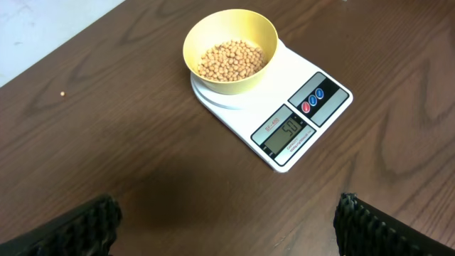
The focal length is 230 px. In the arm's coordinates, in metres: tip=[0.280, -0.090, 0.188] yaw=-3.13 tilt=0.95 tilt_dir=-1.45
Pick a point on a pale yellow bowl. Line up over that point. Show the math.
Pale yellow bowl: at (231, 24)
Going straight down, the gripper lands at: (250, 235)
Gap right in the picture ≈ -0.014 m
Gap up in the picture ≈ 0.263 m
Picture right, in the arm's axes = (cos(yaw), sin(yaw)) = (cos(-3.13), sin(-3.13)) = (-1.000, -0.012)
Picture up, in the arm's axes = (-sin(yaw), cos(yaw)) = (0.012, -1.000)
Move = gap right × picture right + gap up × picture up = -0.014 × (-1.000, -0.012) + 0.263 × (0.012, -1.000) = (0.017, -0.263) m
New position = tip + move = (0.280, -0.090) + (0.017, -0.263) = (0.297, -0.353) m
Length of the move = √(0.017² + (-0.263)²) = 0.264 m
Lined up already (within 0.02 m)? 0.264 ≥ 0.02, so no
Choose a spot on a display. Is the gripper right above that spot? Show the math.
Display: at (289, 129)
Going straight down, the gripper lands at: (250, 235)
Gap right in the picture ≈ 0.055 m
Gap up in the picture ≈ 0.123 m
Picture right, in the arm's axes = (cos(yaw), sin(yaw)) = (cos(-3.13), sin(-3.13)) = (-1.000, -0.012)
Picture up, in the arm's axes = (-sin(yaw), cos(yaw)) = (0.012, -1.000)
Move = gap right × picture right + gap up × picture up = 0.055 × (-1.000, -0.012) + 0.123 × (0.012, -1.000) = (-0.054, -0.124) m
New position = tip + move = (0.280, -0.090) + (-0.054, -0.124) = (0.226, -0.214) m
Length of the move = √((-0.054)² + (-0.124)²) = 0.135 m
Lined up (within 0.02 m)? 0.135 ≥ 0.02, so no
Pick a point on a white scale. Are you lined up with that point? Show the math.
White scale: at (279, 116)
Going straight down, the gripper lands at: (250, 235)
Gap right in the picture ≈ 0.043 m
Gap up in the picture ≈ 0.142 m
Picture right, in the arm's axes = (cos(yaw), sin(yaw)) = (cos(-3.13), sin(-3.13)) = (-1.000, -0.012)
Picture up, in the arm's axes = (-sin(yaw), cos(yaw)) = (0.012, -1.000)
Move = gap right × picture right + gap up × picture up = 0.043 × (-1.000, -0.012) + 0.142 × (0.012, -1.000) = (-0.041, -0.143) m
New position = tip + move = (0.280, -0.090) + (-0.041, -0.143) = (0.239, -0.233) m
Length of the move = √((-0.041)² + (-0.143)²) = 0.149 m
Lined up (within 0.02 m)? 0.149 ≥ 0.02, so no
